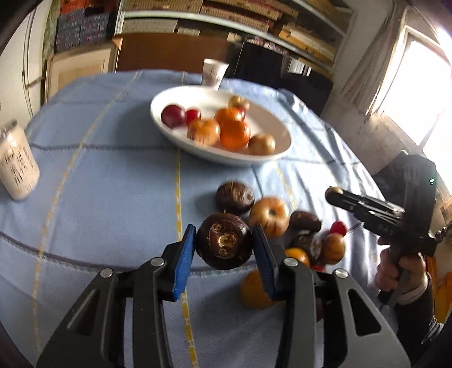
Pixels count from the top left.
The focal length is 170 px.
Benchmarked against the dark brown fruit @ (x=223, y=237), is the paper cup farther or closer from the viewer's standpoint?
Farther.
In the picture, would the small red fruit @ (x=338, y=226) be moved right or left to get to the dark brown fruit @ (x=223, y=237)?
Left.
Would you say the small red fruit @ (x=338, y=226) is closer to the viewer than the paper cup, or farther from the viewer?
Closer.
Is a gripper opening of 2 cm too small to fit around the dark brown fruit @ (x=223, y=237)? Return a boolean.
True
Judging by depth from the camera, is the dark brown fruit @ (x=223, y=237) closer or farther than the white bowl @ (x=204, y=98)?
Closer.
